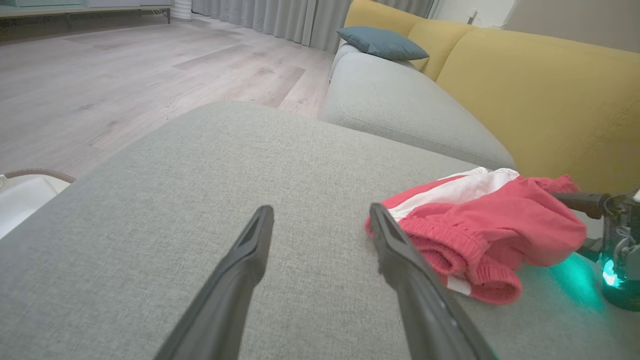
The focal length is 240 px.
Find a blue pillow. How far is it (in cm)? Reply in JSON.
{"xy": [381, 43], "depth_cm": 150.5}
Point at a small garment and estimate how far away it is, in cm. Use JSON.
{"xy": [483, 220], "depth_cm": 19.3}
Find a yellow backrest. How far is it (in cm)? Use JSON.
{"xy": [547, 88], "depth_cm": 69.1}
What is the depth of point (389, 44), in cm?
152.8
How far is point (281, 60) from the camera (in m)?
2.315
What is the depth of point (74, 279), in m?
0.158
